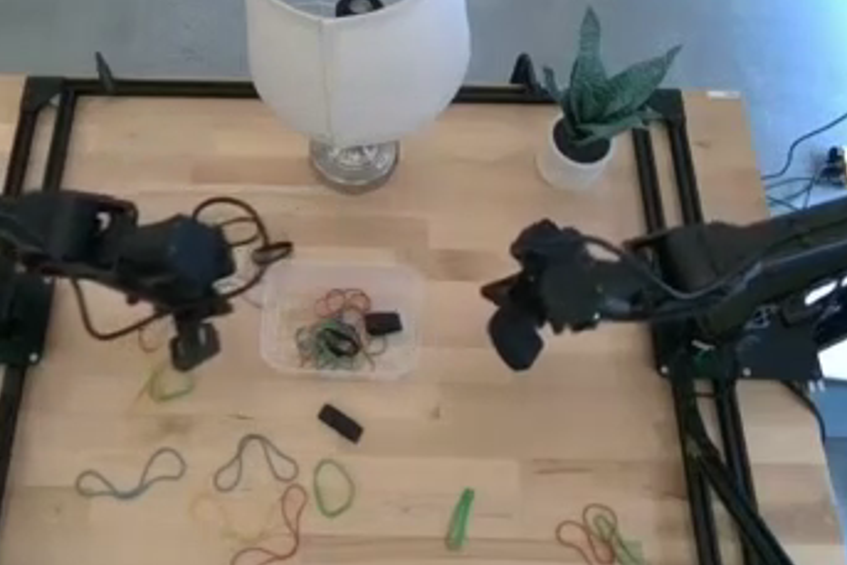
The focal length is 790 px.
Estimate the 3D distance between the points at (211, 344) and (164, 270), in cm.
11.5
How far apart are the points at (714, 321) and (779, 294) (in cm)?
7.6
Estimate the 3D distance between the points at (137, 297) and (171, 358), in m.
0.073
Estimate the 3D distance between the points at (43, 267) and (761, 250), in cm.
65.1
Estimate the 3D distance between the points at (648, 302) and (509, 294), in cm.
15.7
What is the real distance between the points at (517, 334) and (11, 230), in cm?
49.4
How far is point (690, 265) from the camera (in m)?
0.716
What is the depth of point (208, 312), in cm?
85.1
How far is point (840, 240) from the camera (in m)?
0.690
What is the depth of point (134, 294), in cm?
80.0
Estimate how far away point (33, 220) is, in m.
0.711
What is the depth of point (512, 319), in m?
0.798
